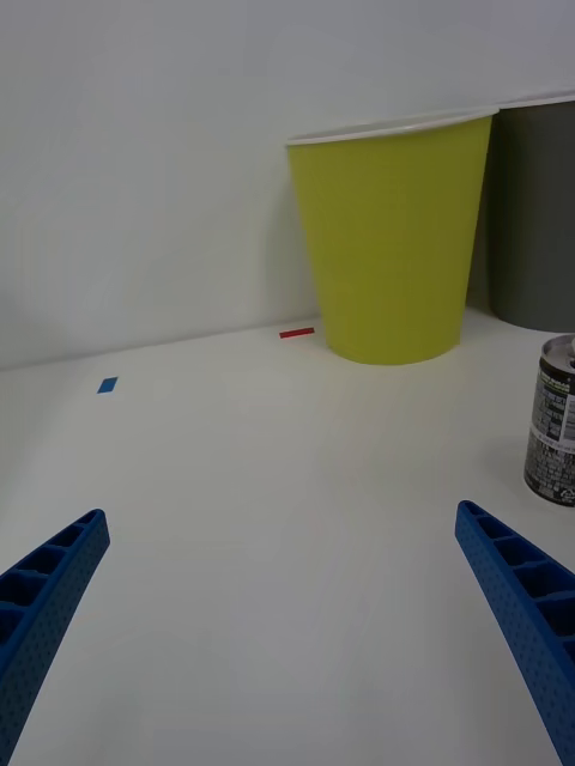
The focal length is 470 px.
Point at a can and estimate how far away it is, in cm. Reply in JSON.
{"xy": [554, 420], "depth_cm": 28.3}
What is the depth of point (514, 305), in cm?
53.6
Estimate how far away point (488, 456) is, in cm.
36.2
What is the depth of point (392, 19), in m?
0.499
